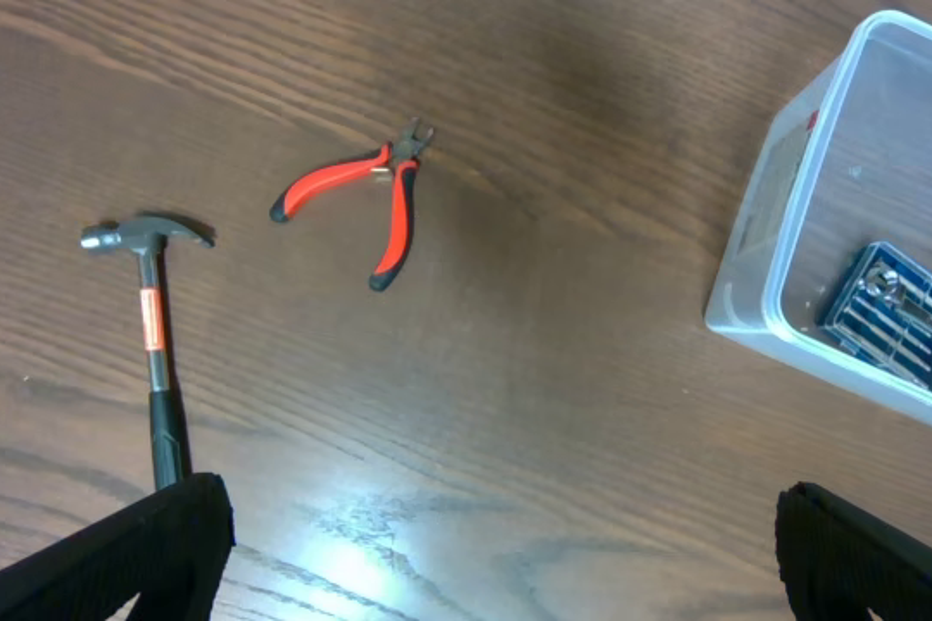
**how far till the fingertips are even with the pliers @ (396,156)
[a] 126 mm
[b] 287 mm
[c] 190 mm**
[b]

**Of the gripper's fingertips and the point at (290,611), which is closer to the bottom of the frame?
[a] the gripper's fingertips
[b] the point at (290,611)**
[b]

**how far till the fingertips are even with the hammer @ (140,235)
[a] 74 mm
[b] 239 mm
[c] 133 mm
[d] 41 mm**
[b]

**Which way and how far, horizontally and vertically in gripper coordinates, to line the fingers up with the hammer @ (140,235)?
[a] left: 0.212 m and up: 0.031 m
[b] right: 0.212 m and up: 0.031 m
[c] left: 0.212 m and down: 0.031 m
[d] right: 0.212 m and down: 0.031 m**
[c]

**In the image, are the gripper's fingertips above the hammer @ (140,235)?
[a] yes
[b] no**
[b]

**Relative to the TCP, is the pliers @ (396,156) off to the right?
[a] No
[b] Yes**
[a]

